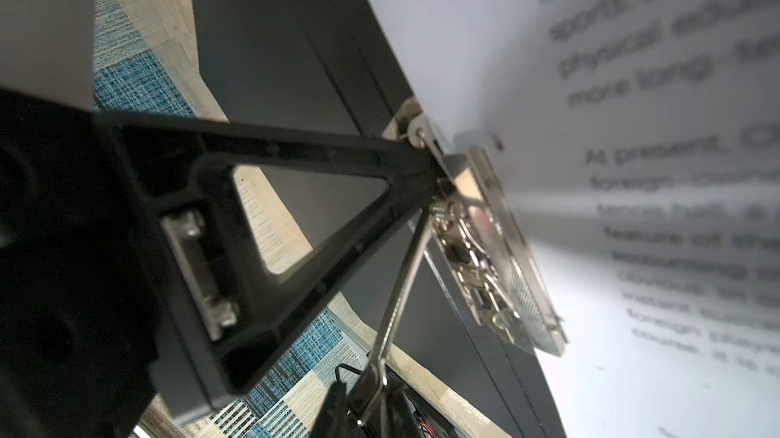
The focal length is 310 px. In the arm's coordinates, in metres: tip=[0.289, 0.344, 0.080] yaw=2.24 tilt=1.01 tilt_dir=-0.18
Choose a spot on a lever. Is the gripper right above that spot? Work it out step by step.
Lever: at (399, 296)
Where the gripper would land: (477, 281)
Offset right in the picture ≈ -0.013 m
Offset up in the picture ≈ 0.009 m (as if seen from straight overhead; perspective puts the point's pixel below the landing spot)
Picture right, in the arm's axes = (cos(yaw), sin(yaw)) = (cos(2.24), sin(2.24)) = (-0.620, 0.784)
Picture up, in the arm's axes = (-sin(yaw), cos(yaw)) = (-0.784, -0.620)
Move = offset right * picture right + offset up * picture up = -0.013 * (-0.620, 0.784) + 0.009 * (-0.784, -0.620) = (0.001, -0.016) m
New position = tip + move = (0.289, 0.344) + (0.001, -0.016) = (0.290, 0.328) m
Distance to move = sqrt(0.001^2 + (-0.016)^2) = 0.016 m
Lined up (within 0.02 m)? 0.016 < 0.02, so yes
